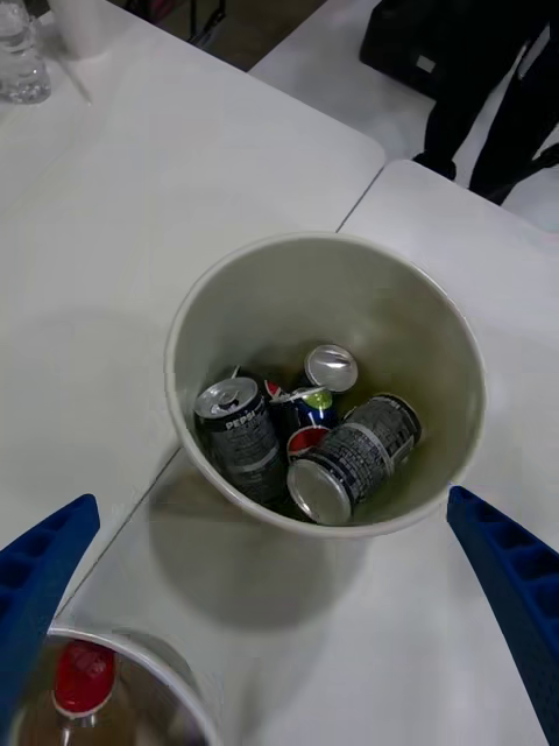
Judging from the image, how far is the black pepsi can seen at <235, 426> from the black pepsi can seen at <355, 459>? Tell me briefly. approx 3 in
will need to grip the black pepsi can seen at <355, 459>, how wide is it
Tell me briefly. About 2 in.
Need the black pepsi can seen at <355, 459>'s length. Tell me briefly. About 4 in.
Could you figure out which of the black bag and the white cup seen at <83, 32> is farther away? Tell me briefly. The black bag is farther.
